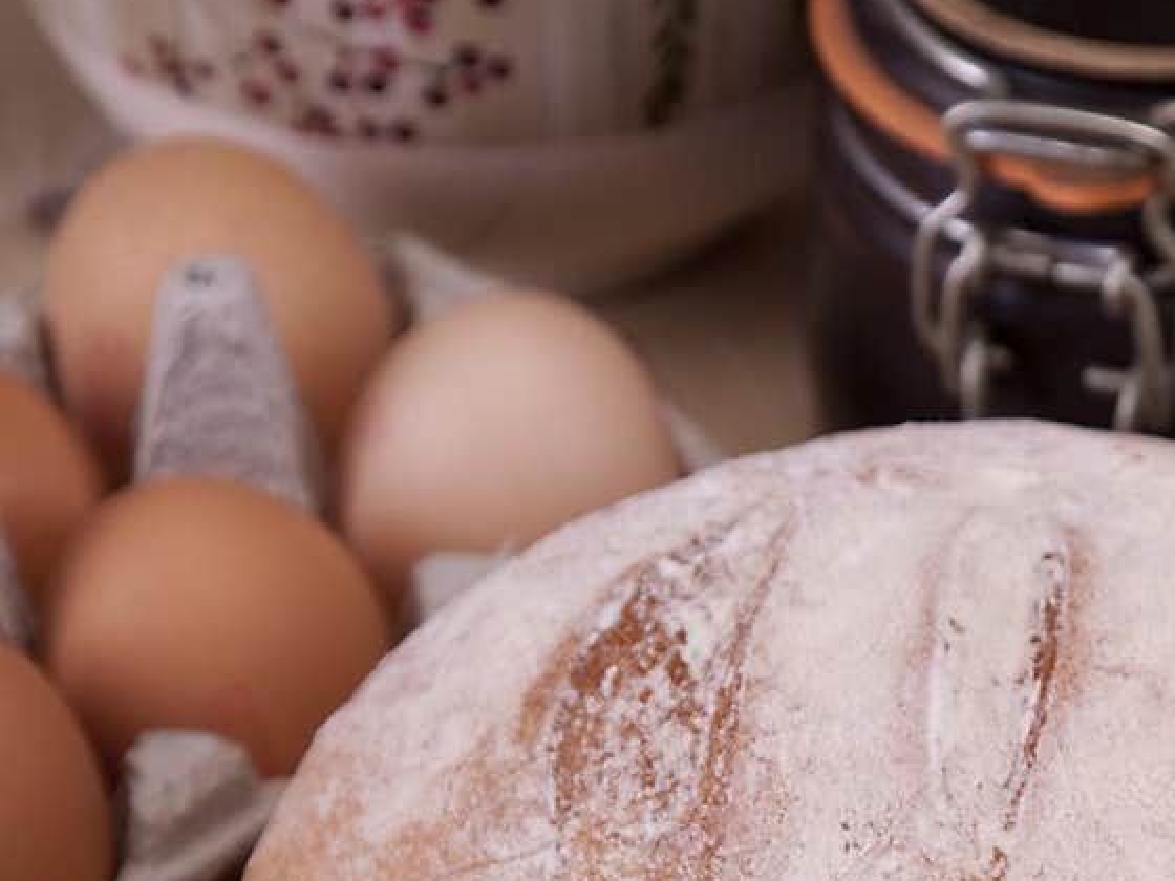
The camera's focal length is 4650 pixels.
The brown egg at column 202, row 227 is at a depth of 70.9 centimeters.
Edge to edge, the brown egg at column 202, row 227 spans 5.2 centimeters.
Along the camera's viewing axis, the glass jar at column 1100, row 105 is 67.3 centimeters out.
